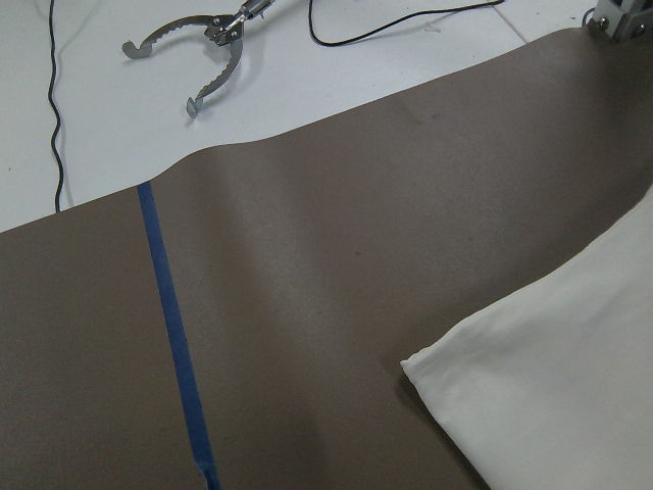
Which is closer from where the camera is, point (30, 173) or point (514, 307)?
point (514, 307)

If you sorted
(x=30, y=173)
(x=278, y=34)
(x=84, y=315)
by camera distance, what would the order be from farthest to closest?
(x=278, y=34) > (x=30, y=173) > (x=84, y=315)

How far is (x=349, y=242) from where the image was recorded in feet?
1.000

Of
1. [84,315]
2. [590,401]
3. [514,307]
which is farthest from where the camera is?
[84,315]

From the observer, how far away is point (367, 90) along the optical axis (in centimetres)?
51.2

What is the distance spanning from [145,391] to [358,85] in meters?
0.383

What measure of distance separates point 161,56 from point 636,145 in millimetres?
507

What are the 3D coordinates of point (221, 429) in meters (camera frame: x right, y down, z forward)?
(-0.057, 0.098, 0.257)

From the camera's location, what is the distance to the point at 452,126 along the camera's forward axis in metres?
0.342

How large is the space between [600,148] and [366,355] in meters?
0.213

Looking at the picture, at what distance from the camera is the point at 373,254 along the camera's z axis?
0.299 meters

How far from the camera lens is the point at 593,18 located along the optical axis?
36.6 cm

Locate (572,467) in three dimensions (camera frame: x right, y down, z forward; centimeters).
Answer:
(12.0, 10.7, 23.0)

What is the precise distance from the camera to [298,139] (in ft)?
1.150

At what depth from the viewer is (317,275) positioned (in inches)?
11.65

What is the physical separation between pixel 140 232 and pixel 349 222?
143mm

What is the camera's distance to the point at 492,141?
0.331m

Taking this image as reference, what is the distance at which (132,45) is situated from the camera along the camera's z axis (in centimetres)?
56.6

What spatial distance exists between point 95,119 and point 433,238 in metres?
0.424

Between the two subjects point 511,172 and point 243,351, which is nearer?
point 243,351

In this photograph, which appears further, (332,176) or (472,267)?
(332,176)

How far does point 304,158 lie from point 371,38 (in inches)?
11.20

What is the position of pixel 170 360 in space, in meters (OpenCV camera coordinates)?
(-0.092, 0.066, 0.279)
